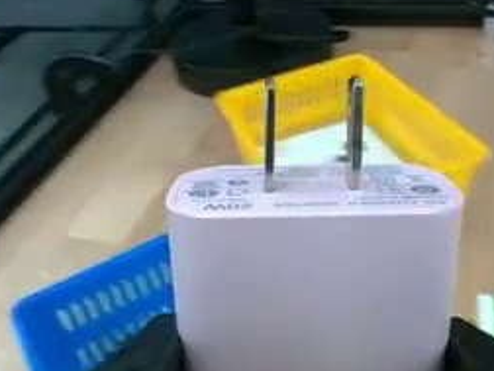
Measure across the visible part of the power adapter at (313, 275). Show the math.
True size ≈ 3.9 cm
Edge pixels: (172, 278), (454, 273)
Apparent size = √((454 - 172)² + (278 - 273)²) = 282 px
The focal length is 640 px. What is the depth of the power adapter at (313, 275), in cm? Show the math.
Depth = focal length × true size / apparent size = 640 × 3.9 / 282 = 8.9 cm
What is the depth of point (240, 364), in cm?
9.1
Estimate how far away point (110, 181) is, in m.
0.478
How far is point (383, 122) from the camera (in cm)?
43.4
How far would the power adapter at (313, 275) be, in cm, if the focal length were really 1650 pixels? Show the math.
Depth = focal length × true size / apparent size = 1650 × 3.9 / 282 = 22.8 cm
